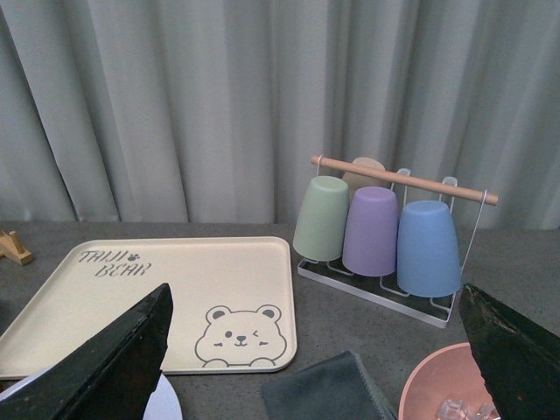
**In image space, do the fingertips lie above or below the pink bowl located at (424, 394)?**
above

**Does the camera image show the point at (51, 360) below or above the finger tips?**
below

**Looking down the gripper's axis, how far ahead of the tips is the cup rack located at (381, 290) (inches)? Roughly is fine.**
approximately 12 in

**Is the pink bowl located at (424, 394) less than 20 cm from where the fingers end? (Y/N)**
N

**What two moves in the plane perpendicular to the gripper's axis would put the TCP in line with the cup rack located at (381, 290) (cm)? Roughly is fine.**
14 cm right / 28 cm down

